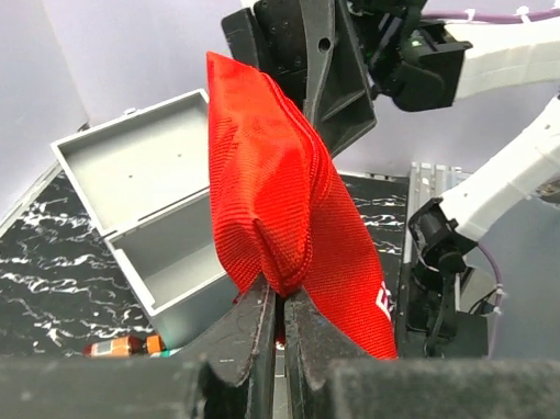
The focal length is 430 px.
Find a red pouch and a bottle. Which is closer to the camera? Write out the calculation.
Red pouch: pixel (287, 222), depth: about 11.8 cm
Bottle: pixel (129, 346), depth: about 57.5 cm
Compare the depths: 11.8 < 57.5
Closer to the camera: red pouch
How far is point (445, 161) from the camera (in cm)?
85.8
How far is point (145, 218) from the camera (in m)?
0.625
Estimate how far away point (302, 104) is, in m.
0.267
